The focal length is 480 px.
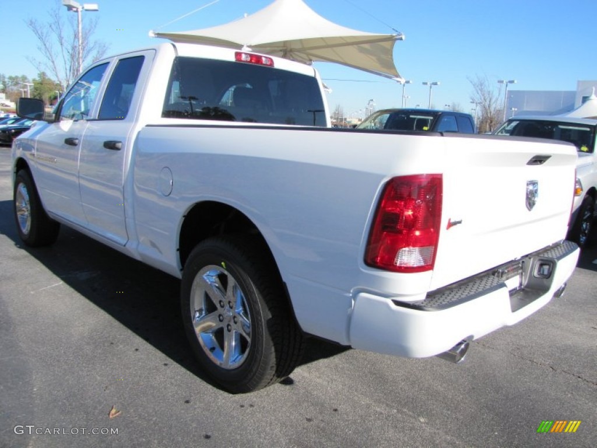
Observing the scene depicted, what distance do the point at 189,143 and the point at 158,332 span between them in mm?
1492

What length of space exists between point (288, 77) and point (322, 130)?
230cm

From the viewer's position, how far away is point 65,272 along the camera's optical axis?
15.7 ft

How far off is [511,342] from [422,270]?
207cm

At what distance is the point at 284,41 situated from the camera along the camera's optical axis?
1083 centimetres

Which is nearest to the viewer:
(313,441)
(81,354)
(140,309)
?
(313,441)

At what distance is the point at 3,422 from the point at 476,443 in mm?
2386

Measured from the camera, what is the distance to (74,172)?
409 cm

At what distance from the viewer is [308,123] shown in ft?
14.9

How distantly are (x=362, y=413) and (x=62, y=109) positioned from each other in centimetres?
408

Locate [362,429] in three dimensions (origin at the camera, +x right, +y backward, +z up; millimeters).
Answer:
(329, -2500, -1058)

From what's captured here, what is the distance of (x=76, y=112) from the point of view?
4.48 meters

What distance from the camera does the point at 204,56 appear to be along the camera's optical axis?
3.74m

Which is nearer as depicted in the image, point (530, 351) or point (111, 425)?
point (111, 425)

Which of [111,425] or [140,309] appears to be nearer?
[111,425]

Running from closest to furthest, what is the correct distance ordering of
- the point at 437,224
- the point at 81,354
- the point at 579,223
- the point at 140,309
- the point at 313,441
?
the point at 437,224 < the point at 313,441 < the point at 81,354 < the point at 140,309 < the point at 579,223

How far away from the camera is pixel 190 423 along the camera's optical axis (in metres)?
2.50

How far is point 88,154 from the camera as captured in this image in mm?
3840

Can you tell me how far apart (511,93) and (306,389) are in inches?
2033

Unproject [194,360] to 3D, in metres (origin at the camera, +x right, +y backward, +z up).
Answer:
(-0.68, -3.15, -0.89)

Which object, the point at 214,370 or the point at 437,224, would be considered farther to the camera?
the point at 214,370

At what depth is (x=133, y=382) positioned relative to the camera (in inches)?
112

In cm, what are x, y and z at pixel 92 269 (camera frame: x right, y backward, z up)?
(-206, -486, -46)
